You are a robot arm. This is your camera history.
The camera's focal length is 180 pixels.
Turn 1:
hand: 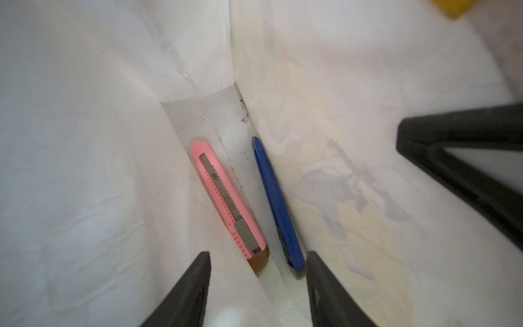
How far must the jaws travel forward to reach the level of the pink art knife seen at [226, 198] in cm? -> About 11.2 cm
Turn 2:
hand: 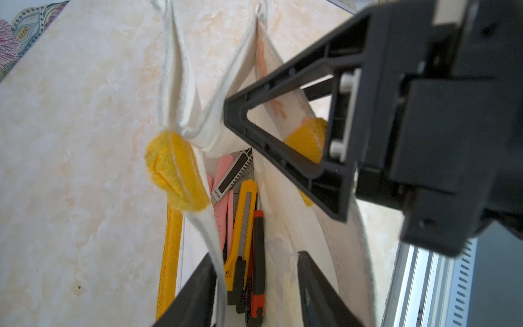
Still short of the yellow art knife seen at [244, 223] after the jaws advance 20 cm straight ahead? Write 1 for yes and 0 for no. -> 0
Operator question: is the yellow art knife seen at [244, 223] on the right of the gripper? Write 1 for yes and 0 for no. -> 0
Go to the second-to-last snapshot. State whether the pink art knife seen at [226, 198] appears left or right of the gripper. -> Left
